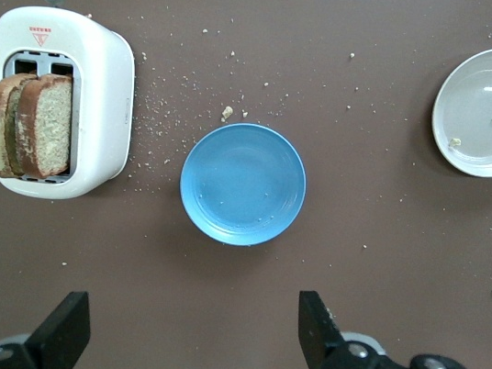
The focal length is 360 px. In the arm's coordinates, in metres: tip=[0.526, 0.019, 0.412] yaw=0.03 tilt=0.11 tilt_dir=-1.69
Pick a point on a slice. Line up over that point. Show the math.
Slice: pixel (4, 94)
Spot straight below the gripper: (215, 153)
Offset right in the image ≈ -0.197 m
Offset up in the image ≈ 0.098 m
Image right, in the arm's axes = (cos(yaw), sin(yaw)) = (cos(0.03), sin(0.03)) = (1.000, 0.030)
Image up, in the arm's axes = (-sin(yaw), cos(yaw)) = (-0.030, 1.000)
Move = offset right × image right + offset up × image up = -0.197 × (1.000, 0.030) + 0.098 × (-0.030, 1.000) = (-0.200, 0.092) m
Target = tip + move = (0.526, 0.019) + (-0.200, 0.092) = (0.326, 0.111) m
Distance to move = √((-0.200)² + 0.092²) = 0.220 m
Lined up before the move (within 0.02 m)? 0.220 ≥ 0.02, so no
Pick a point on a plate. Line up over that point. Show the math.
Plate: pixel (242, 181)
Spot straight below the gripper: (215, 153)
Offset right in the image ≈ 0.044 m
Offset up in the image ≈ -0.047 m
Image right, in the arm's axes = (cos(yaw), sin(yaw)) = (cos(0.03), sin(0.03)) = (1.000, 0.030)
Image up, in the arm's axes = (-sin(yaw), cos(yaw)) = (-0.030, 1.000)
Move = offset right × image right + offset up × image up = 0.044 × (1.000, 0.030) + (-0.047) × (-0.030, 1.000) = (0.045, -0.046) m
Target = tip + move = (0.526, 0.019) + (0.045, -0.046) = (0.571, -0.027) m
Distance to move = √(0.045² + (-0.046)²) = 0.064 m
Lined up before the move (within 0.02 m)? 0.064 ≥ 0.02, so no
